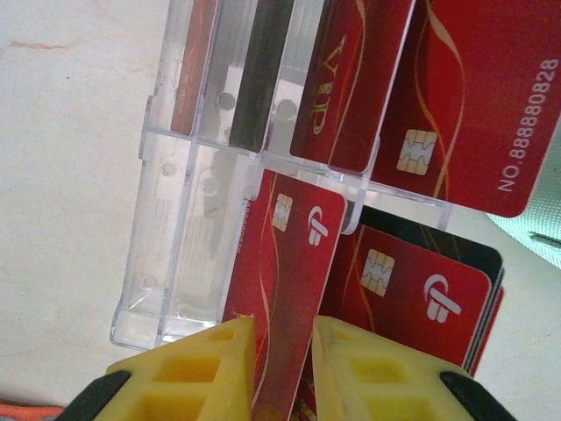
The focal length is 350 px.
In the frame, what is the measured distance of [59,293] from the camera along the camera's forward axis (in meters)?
0.18

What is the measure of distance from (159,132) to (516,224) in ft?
0.58

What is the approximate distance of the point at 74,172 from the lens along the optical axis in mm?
171

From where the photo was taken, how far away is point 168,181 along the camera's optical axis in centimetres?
17.5

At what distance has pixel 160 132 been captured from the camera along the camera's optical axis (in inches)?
6.69

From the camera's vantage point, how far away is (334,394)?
0.195ft

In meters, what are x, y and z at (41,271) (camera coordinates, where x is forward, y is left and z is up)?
(0.180, 0.125, -0.032)

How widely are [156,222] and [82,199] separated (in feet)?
0.13

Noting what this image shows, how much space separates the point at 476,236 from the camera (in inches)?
7.49

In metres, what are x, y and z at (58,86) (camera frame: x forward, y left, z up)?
(0.163, 0.106, 0.059)

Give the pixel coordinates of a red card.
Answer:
[288,263]

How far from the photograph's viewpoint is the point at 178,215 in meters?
0.18

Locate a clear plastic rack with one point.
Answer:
(179, 254)

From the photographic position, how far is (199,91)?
166 millimetres

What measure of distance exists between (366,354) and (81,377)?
189 millimetres

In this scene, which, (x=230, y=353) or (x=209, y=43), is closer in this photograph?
(x=230, y=353)

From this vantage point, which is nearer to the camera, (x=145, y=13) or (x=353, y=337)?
(x=353, y=337)

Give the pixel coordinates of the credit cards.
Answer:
[351, 96]

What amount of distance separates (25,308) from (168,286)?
0.08 metres

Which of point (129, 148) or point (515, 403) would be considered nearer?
point (129, 148)
